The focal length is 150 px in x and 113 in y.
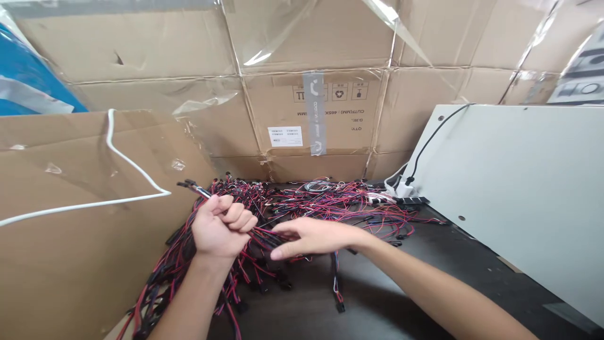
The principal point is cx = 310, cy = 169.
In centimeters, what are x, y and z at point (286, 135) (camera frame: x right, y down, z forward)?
(-7.4, -14.0, 45.4)

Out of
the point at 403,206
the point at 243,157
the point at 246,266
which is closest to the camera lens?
the point at 246,266

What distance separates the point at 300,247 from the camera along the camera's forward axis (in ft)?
0.664

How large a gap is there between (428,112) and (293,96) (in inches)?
15.44

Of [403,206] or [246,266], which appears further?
[403,206]

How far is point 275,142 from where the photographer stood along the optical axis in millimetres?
470

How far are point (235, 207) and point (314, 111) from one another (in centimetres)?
36.4

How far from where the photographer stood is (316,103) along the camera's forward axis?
0.395 metres

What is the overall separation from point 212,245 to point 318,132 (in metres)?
0.406

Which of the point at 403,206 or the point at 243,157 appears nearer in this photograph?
the point at 403,206

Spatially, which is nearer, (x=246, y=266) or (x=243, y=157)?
(x=246, y=266)

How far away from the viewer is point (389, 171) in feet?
1.810

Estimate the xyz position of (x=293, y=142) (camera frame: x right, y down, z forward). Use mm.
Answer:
(-52, -113, 463)

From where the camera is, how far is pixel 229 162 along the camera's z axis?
0.560 m

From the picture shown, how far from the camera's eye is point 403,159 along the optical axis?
521 mm

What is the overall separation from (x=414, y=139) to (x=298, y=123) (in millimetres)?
374

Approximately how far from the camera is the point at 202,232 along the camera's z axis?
0.646 feet

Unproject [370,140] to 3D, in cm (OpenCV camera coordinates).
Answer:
(18.5, -11.9, 45.7)

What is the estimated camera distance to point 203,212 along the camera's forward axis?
20.7cm

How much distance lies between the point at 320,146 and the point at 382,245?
1.200 ft

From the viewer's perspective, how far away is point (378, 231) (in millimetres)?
371

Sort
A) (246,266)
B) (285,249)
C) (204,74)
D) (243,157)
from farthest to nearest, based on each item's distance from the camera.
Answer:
(243,157) → (204,74) → (246,266) → (285,249)

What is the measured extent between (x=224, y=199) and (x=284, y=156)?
11.98 inches
